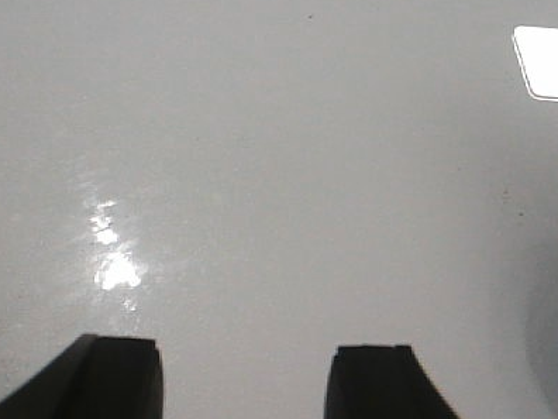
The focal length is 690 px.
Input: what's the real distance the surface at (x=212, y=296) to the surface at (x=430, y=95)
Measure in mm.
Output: 245
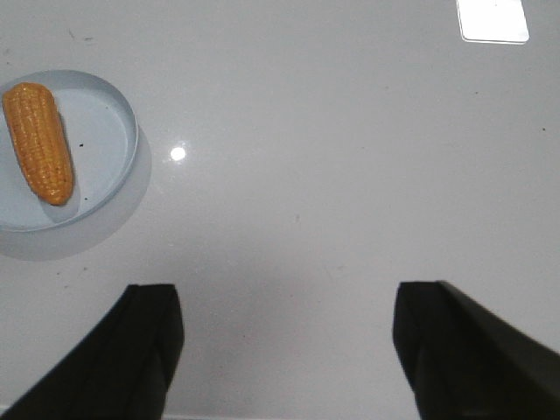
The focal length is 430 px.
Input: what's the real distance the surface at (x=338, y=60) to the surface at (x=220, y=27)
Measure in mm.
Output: 145
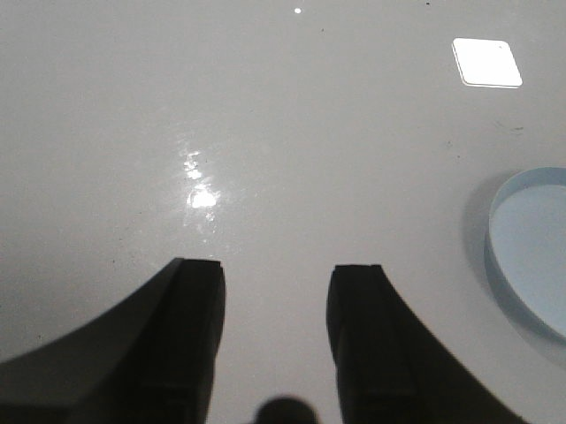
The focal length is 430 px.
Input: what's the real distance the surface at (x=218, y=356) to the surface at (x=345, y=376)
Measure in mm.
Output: 276
